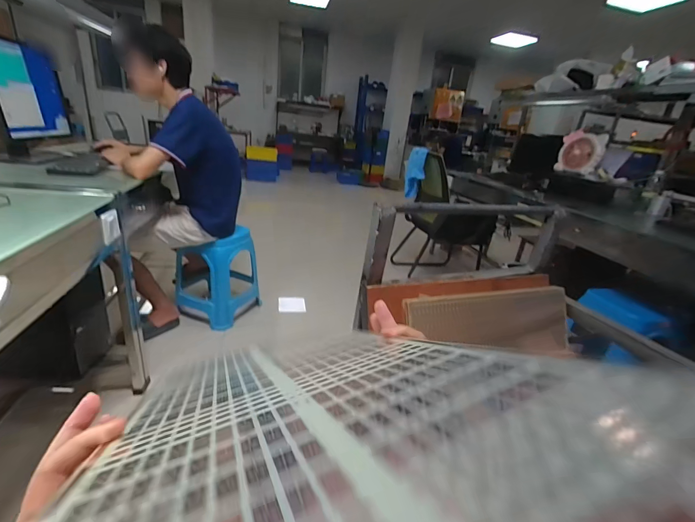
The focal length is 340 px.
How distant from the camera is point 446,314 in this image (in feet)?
4.077

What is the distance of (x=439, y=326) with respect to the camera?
1281 millimetres

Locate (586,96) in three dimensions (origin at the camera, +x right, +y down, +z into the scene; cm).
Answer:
(120.6, -83.1, 169.1)

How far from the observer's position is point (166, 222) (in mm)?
1410

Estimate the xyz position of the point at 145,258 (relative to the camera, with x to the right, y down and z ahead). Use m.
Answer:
(-1.259, -0.014, 2.086)

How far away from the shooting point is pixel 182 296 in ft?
5.531

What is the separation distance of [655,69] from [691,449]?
1.324 meters

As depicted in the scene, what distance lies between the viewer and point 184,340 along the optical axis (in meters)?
1.680

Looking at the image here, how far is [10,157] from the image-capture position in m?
1.187

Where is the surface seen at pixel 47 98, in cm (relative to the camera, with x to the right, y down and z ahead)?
(-115.9, -63.0, 129.7)

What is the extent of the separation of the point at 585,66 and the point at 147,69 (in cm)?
189.5

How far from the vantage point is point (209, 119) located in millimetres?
1316

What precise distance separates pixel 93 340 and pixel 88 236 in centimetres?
52.1

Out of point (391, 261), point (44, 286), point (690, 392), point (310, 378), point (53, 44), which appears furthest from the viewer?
point (391, 261)

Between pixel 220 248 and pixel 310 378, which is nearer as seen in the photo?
pixel 310 378

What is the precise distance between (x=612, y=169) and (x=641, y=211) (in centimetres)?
24.3

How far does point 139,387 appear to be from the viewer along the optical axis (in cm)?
121.2

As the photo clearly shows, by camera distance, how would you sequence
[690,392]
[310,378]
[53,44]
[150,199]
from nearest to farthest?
[310,378]
[690,392]
[150,199]
[53,44]

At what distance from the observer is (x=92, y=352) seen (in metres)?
1.160

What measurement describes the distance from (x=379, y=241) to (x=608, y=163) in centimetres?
157.6

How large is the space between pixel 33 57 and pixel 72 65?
0.598 meters

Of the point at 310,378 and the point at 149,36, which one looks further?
the point at 149,36
